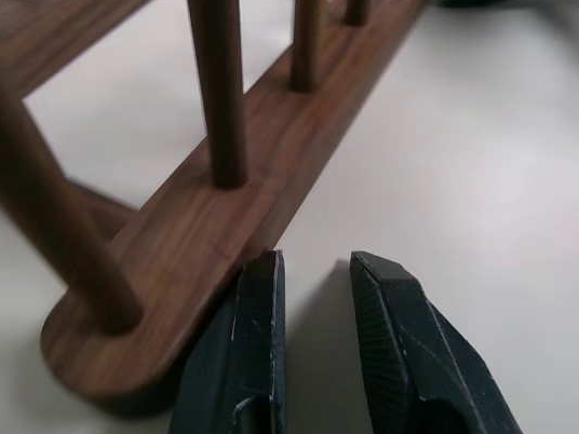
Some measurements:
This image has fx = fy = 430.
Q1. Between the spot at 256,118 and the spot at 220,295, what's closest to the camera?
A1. The spot at 220,295 is nearer the lens.

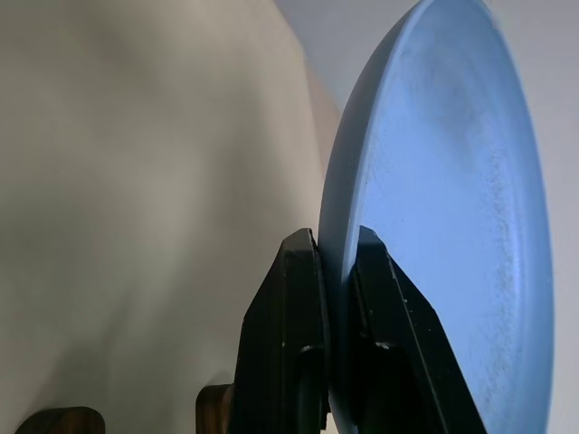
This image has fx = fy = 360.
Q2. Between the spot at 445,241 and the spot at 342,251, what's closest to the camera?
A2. The spot at 342,251 is nearer the lens.

